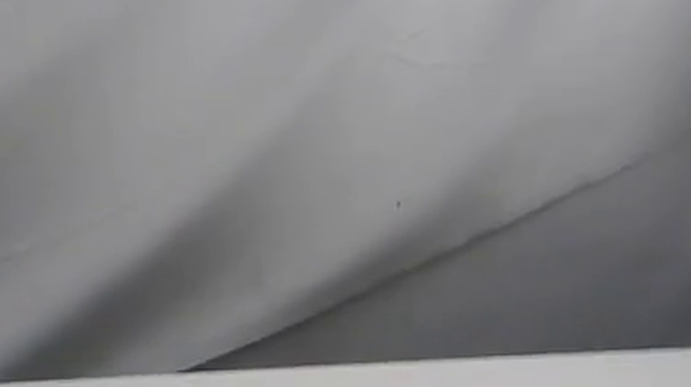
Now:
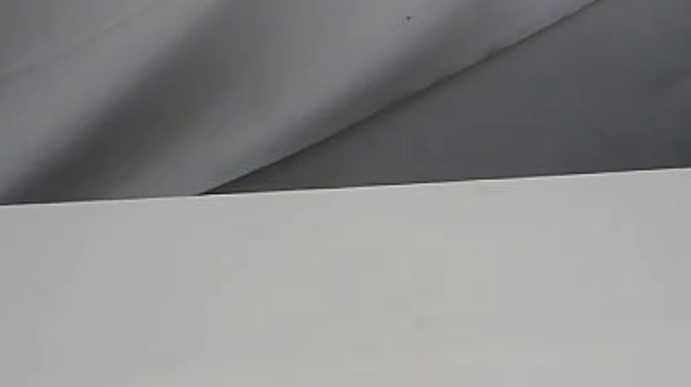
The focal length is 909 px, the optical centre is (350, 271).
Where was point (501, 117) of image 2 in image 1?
[488, 296]
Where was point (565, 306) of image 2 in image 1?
out of view
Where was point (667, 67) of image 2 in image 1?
[647, 251]
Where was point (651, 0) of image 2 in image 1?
[628, 190]
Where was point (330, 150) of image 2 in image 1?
[323, 327]
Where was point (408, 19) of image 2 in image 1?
[398, 205]
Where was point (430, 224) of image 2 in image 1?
out of view
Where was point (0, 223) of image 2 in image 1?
out of view
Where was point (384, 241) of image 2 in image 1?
out of view
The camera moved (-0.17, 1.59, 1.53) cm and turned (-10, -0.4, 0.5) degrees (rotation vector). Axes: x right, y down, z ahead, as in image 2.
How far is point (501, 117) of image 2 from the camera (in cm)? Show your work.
In image 1: (488, 296)
Lens distortion: small
With the camera's turn undone = (488, 296) rotated by (10, 0.4, -0.5) degrees = (496, 135)
Disparity in y = 135 - 117 = 18 px
Pixels from centre = 135 - 271 = -136 px
Depth = (focal length * move down - pixels from centre * move ahead) / disparity = (909 * 1.59 - (-136) * 1.53) / 18 = (1445.31 - (-208.08)) / 18 = 1653.39 / 18 = 91.9 cm
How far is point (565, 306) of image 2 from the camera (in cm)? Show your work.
In image 1: out of view, so can't triangulate
Depth by eye: about 49.8 cm
